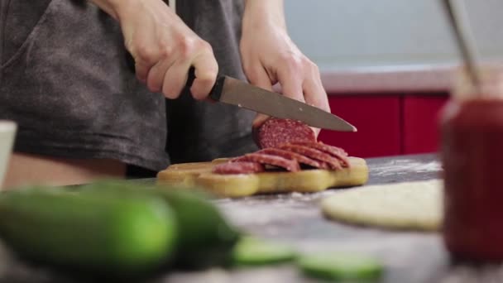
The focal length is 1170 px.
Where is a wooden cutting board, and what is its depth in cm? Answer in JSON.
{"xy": [263, 179], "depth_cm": 142.9}
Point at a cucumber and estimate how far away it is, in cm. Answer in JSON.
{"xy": [191, 220], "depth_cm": 99.8}
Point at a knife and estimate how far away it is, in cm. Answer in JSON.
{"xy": [265, 102], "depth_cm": 164.7}
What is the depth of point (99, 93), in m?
1.86
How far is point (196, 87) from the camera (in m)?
1.68
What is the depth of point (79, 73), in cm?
184.0
